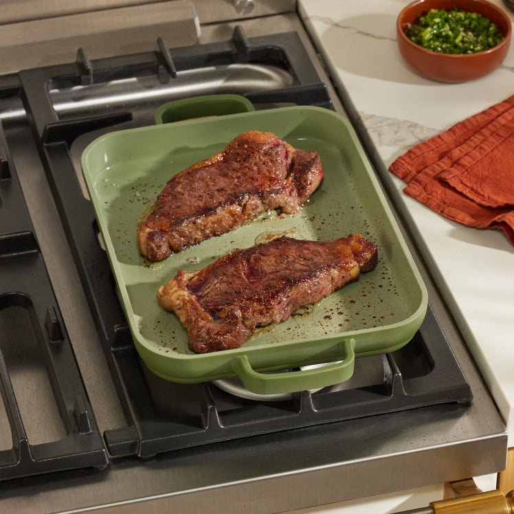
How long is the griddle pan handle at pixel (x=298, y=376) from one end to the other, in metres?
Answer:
Somewhere around 0.096 metres.
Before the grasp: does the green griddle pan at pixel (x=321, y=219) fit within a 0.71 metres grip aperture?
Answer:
yes
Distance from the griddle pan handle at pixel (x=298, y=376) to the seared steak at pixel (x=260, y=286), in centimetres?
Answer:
approx 13.2 centimetres
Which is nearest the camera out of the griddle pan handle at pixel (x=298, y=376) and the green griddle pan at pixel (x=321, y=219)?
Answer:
Going with the griddle pan handle.
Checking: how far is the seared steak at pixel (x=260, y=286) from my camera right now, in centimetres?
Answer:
Somewhere near 111.8 centimetres.
